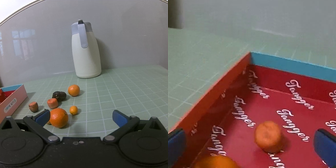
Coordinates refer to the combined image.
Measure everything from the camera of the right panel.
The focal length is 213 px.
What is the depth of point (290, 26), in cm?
52.5
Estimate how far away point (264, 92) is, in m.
0.320
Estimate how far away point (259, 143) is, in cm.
21.7
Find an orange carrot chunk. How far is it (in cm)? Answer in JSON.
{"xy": [268, 136], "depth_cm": 21.6}
